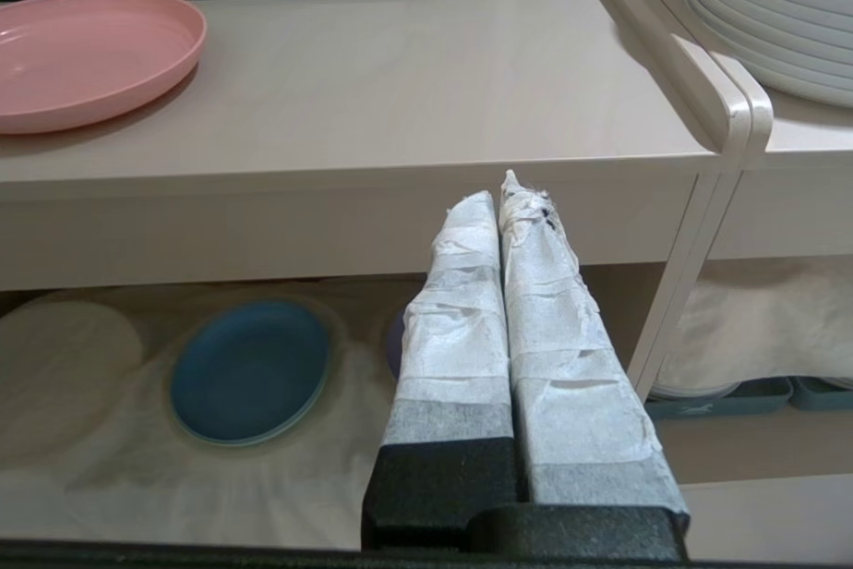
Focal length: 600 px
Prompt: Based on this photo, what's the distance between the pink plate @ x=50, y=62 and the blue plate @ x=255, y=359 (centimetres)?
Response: 42.4 cm

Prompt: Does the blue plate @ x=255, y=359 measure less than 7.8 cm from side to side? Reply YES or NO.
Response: NO

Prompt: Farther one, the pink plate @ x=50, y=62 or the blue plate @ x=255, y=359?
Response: the blue plate

